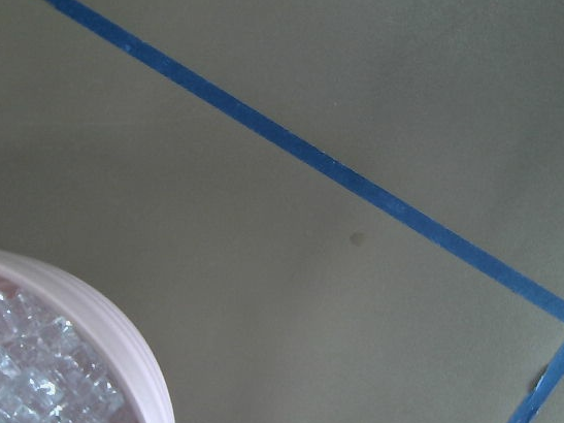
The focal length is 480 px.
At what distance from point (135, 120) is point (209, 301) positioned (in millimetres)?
107

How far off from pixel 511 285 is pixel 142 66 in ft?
0.756

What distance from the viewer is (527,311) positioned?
9.91 inches

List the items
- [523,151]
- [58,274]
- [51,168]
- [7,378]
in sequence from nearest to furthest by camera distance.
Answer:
1. [58,274]
2. [7,378]
3. [523,151]
4. [51,168]

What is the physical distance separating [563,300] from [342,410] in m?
0.133

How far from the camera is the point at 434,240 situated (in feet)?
0.832

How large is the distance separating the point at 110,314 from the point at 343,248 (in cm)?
12.2

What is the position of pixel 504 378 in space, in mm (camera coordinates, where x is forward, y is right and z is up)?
(255, 121, -91)

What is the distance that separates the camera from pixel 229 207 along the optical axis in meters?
0.261

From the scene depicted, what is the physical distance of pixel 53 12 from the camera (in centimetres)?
26.3

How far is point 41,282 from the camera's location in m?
0.178

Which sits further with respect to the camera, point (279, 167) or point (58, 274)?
point (279, 167)

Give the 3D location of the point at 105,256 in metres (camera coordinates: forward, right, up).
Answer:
(0.268, -0.098, -0.025)

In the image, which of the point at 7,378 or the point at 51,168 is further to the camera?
the point at 51,168

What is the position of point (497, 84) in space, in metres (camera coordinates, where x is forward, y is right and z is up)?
(0.247, 0.112, 0.066)

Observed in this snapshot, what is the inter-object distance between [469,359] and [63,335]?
0.208 m

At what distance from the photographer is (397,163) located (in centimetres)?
25.3

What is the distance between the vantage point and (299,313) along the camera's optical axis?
26.1cm

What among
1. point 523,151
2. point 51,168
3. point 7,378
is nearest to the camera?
point 7,378

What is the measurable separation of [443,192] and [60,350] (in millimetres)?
207

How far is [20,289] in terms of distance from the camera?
9.07 inches

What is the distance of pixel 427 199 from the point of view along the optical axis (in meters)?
0.253

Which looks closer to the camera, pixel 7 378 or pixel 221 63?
pixel 7 378
